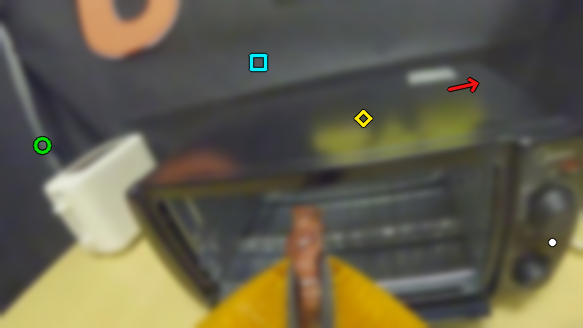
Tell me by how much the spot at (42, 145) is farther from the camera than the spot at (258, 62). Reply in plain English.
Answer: My estimate is 17.4cm.
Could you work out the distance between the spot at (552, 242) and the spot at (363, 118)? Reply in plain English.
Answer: Around 18.8cm, point to point.
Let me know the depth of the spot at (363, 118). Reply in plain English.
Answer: Maybe 26.0cm.
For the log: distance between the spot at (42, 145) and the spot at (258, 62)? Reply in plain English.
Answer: 68.6cm
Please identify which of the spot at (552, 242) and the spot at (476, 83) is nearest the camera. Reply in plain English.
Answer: The spot at (552, 242) sits closer.
